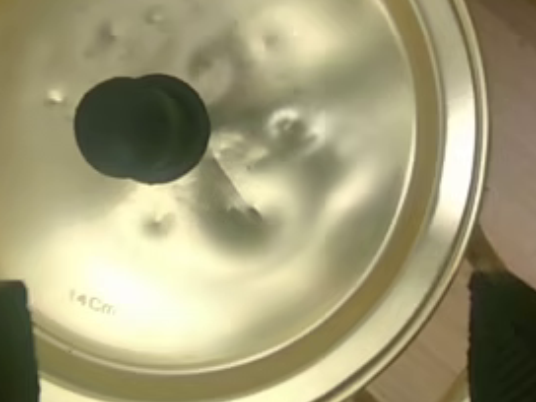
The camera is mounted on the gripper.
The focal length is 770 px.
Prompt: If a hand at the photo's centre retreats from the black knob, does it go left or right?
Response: right

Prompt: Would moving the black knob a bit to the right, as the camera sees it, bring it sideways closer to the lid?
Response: yes

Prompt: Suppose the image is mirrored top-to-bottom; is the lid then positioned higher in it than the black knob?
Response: no

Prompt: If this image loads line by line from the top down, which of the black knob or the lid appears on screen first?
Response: the lid

